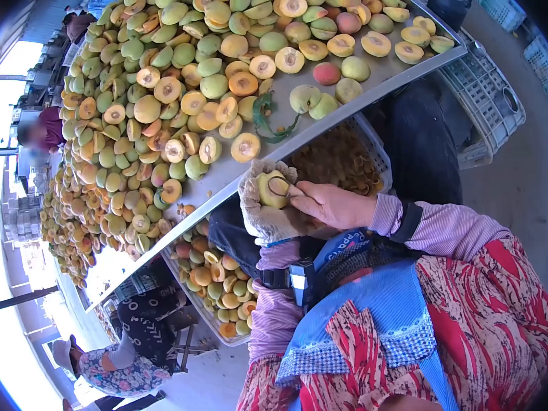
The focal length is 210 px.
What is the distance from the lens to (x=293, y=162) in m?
0.668

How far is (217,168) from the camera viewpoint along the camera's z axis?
0.467 meters

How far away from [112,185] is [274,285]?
53.1 centimetres

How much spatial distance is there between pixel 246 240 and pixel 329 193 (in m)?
0.193

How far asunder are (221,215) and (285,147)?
0.619 feet

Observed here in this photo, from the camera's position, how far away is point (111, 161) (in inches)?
17.55

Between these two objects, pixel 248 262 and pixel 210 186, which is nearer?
pixel 248 262

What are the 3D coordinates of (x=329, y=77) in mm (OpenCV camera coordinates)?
(113, -261, 362)

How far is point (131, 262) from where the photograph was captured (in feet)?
1.908

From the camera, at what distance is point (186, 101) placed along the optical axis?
40.5 centimetres

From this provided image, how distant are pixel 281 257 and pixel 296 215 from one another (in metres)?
0.070

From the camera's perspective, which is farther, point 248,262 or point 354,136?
point 354,136

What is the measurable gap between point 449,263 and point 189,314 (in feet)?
4.148

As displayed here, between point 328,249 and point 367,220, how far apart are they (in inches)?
5.41

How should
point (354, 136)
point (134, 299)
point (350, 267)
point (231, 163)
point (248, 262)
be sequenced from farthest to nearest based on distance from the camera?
point (134, 299) → point (354, 136) → point (231, 163) → point (248, 262) → point (350, 267)

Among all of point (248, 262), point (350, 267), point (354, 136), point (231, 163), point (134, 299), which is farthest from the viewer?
point (134, 299)

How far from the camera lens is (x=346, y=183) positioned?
2.001 ft

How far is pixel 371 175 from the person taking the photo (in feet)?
1.954

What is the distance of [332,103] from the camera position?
1.126ft

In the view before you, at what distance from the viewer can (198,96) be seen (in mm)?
410

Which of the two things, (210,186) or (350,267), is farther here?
(210,186)

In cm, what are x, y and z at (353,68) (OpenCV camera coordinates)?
(15.2, -26.3, 31.8)

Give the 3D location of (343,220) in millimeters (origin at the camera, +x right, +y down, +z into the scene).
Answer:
(91, 19, 266)
